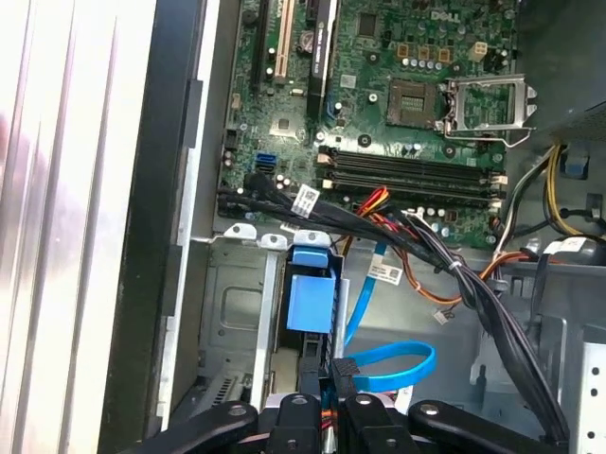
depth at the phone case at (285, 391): No phone case visible
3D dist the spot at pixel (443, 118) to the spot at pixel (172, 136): 10 inches
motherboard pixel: (406, 94)
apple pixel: Not in frame
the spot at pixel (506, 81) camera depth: 12 inches
